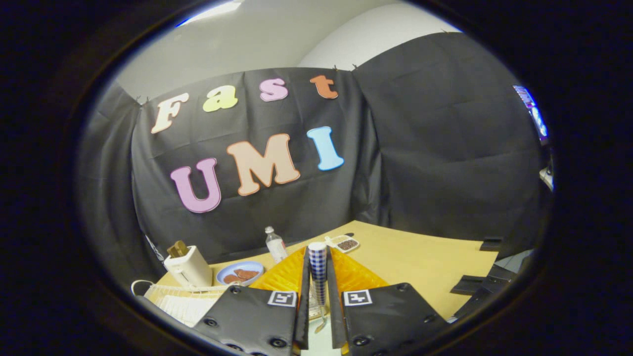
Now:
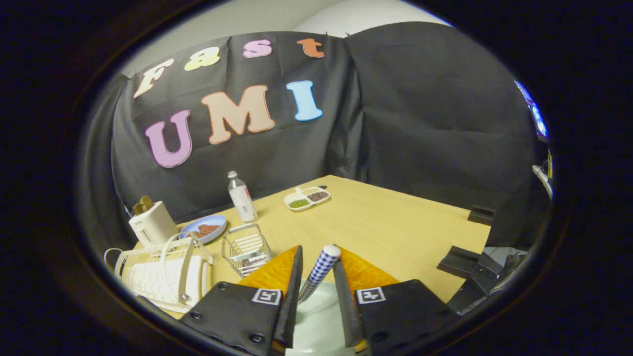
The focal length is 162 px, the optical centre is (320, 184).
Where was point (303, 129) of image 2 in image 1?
[327, 179]
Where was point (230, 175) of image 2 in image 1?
[267, 231]
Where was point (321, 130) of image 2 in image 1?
[344, 178]
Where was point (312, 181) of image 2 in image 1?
[339, 228]
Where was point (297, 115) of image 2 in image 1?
[320, 165]
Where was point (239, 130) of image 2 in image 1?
[267, 182]
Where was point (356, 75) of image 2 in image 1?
[370, 114]
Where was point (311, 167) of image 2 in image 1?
[337, 215]
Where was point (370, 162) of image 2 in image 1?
[391, 204]
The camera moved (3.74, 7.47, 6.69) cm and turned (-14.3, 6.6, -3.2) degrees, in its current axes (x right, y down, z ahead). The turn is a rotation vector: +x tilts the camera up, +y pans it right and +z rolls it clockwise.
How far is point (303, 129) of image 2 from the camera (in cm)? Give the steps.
Same point in image 1: (327, 179)
Lens distortion: too large to triangulate
Depth: about 87.9 cm
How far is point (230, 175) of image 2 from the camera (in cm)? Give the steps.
Same point in image 1: (267, 231)
Lens distortion: too large to triangulate
Depth: about 46.2 cm
